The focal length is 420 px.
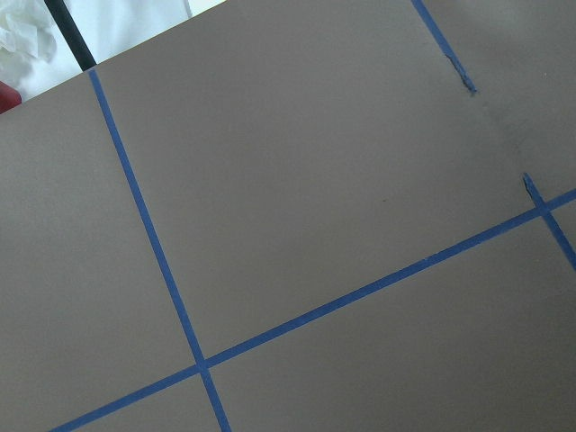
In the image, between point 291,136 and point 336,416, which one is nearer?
point 336,416

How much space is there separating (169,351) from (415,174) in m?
0.34

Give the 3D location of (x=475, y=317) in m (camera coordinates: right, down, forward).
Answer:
(0.193, 0.102, 0.431)

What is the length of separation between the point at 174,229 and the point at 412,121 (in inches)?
11.90

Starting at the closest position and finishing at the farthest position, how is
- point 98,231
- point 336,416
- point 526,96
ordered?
point 336,416 → point 526,96 → point 98,231

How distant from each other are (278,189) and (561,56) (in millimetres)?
350

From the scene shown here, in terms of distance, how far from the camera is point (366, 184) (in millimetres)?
471

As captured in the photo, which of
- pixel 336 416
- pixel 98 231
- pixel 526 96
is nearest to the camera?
pixel 336 416

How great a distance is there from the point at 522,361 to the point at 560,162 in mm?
213

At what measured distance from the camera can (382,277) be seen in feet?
1.48

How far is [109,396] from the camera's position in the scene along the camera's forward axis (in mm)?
468

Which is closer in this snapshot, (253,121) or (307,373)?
(307,373)

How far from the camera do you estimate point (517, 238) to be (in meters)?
0.44

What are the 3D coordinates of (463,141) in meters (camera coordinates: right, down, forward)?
(0.195, -0.085, 0.465)

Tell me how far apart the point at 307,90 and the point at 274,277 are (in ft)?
0.74

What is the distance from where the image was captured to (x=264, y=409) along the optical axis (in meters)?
0.44

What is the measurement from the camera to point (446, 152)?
0.47 meters

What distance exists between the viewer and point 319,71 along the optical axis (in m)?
0.50

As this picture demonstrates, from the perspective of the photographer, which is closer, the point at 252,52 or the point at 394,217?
the point at 394,217

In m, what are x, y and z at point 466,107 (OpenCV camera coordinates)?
(0.200, -0.125, 0.471)

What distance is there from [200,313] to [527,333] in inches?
13.56

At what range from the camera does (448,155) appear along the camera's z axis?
0.46 m

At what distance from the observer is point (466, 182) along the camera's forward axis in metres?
0.46
